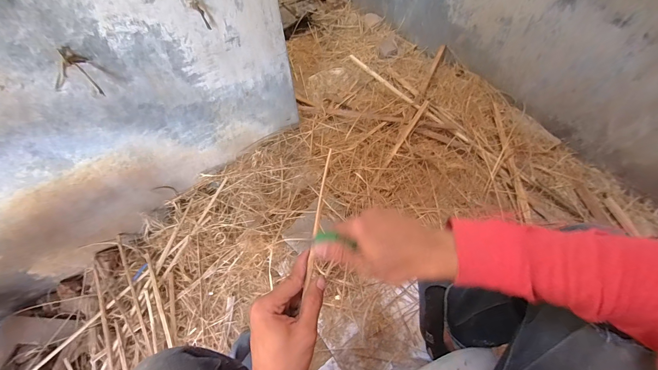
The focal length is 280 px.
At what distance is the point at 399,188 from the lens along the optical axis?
3.058 ft

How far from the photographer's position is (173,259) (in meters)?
0.854

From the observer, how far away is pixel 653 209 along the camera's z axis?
0.869 meters

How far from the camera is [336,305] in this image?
785mm

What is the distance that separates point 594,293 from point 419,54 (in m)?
1.231

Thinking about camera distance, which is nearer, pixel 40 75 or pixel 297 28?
pixel 40 75

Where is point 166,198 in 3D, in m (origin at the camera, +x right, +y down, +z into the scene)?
(-0.518, 0.044, 0.886)

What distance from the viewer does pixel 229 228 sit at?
2.979ft

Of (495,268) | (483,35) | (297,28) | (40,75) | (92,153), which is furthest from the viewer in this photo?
(297,28)

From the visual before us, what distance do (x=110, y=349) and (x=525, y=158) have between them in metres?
1.410

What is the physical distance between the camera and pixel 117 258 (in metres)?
0.876

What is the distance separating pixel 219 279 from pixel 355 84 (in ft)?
2.989

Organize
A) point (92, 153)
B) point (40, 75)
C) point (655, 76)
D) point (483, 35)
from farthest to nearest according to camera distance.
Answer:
point (483, 35), point (655, 76), point (92, 153), point (40, 75)

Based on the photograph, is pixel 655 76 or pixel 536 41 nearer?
pixel 655 76

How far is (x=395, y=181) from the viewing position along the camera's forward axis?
932 millimetres

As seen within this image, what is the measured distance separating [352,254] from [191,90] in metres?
0.604

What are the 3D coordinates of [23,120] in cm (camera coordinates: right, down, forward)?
(-56.4, -12.0, 51.4)

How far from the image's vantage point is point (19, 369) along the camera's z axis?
30.04 inches

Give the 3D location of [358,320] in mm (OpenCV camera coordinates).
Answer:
(81, 374, 771)

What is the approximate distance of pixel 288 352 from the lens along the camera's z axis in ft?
0.931

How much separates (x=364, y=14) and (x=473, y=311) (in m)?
1.420

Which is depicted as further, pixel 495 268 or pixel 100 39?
pixel 100 39

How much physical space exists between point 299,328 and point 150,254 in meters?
0.796
